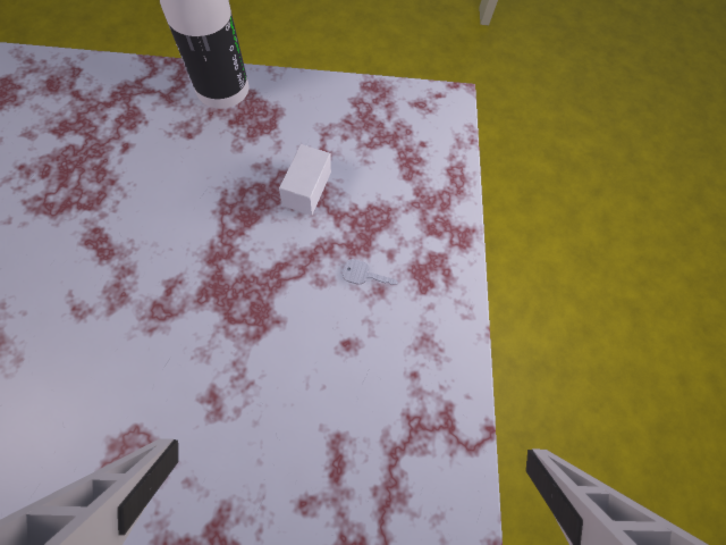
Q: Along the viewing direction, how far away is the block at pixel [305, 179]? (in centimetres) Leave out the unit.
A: 45.0
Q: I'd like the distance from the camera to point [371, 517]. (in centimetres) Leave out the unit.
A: 37.1
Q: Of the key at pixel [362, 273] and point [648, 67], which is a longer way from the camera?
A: point [648, 67]
